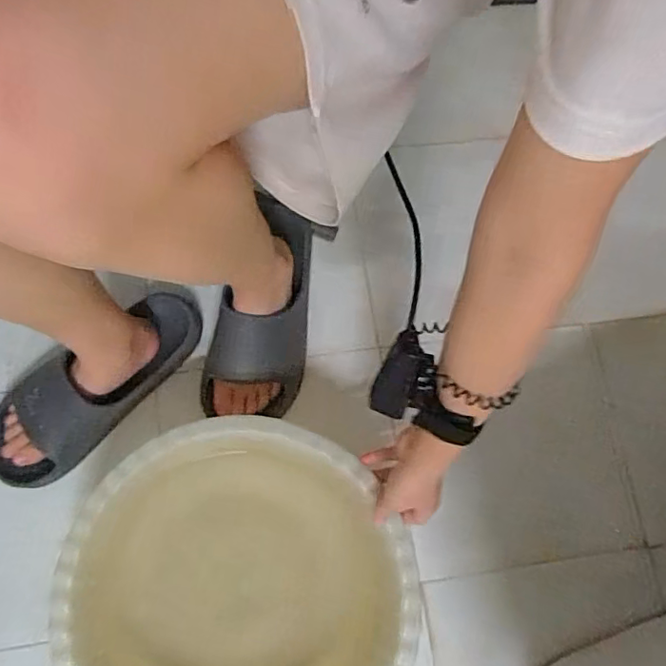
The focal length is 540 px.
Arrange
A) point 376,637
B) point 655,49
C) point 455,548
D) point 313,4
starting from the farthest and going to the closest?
1. point 455,548
2. point 376,637
3. point 313,4
4. point 655,49

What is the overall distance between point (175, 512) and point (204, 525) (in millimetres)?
39

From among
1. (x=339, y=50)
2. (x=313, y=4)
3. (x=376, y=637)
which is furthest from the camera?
(x=376, y=637)

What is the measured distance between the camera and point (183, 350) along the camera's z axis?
0.69 metres

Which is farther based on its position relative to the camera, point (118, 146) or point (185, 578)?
point (185, 578)

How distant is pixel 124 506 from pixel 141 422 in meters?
0.12

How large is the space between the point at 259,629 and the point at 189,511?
6.14 inches

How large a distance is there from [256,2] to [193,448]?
43.8 centimetres

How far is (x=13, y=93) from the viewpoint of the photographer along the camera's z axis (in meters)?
0.21

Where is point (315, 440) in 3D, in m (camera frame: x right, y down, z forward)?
(-0.022, 0.115, 0.567)

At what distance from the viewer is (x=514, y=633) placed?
651 millimetres

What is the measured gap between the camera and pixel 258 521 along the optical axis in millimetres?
669

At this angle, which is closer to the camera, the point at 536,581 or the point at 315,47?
the point at 315,47

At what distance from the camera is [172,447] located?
22.55 inches

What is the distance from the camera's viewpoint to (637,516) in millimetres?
729

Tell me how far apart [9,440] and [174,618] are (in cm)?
28.0

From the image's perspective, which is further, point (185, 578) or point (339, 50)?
point (185, 578)

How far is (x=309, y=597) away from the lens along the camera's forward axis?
2.111 ft

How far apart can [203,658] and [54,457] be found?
10.97 inches

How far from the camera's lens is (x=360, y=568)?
67.0cm

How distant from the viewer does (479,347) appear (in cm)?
36.2

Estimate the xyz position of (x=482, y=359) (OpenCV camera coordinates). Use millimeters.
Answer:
(95, 19, 364)

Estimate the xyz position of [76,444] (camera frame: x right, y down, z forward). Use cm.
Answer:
(-30.6, 13.4, 61.6)
